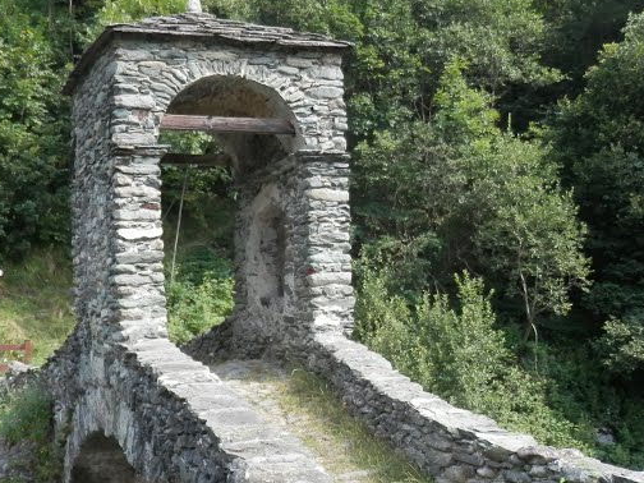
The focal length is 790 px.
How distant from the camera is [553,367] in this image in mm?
14179

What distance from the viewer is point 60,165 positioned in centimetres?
1845

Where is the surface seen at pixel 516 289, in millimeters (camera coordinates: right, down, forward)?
(3431, 878, 14593)

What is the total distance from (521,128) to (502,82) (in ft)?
3.98

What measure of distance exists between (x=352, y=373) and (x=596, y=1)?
13463mm

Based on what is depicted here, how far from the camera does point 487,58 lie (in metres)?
16.4

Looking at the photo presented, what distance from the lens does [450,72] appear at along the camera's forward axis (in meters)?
15.5

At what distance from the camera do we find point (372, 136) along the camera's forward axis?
16.0m

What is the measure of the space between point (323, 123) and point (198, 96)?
212 cm

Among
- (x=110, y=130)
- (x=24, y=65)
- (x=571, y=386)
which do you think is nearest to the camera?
(x=110, y=130)

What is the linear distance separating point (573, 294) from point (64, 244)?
37.2ft

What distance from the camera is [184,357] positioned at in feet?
22.5

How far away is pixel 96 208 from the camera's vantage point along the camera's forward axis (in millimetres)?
8303

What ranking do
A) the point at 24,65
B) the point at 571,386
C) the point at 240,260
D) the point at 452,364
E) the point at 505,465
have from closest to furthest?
the point at 505,465, the point at 240,260, the point at 452,364, the point at 571,386, the point at 24,65

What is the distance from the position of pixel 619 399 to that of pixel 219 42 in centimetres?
978

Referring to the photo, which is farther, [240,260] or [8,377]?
[8,377]

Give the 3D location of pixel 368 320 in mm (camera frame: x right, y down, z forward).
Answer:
(726, 1283, 12878)

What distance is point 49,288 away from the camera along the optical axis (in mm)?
17646

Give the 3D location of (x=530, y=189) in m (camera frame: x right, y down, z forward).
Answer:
(3.51, -0.86, 14.04)

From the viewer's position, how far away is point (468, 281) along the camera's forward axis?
12.8 m

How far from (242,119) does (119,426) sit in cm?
344

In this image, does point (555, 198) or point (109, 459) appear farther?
point (555, 198)

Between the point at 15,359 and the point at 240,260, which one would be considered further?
the point at 15,359
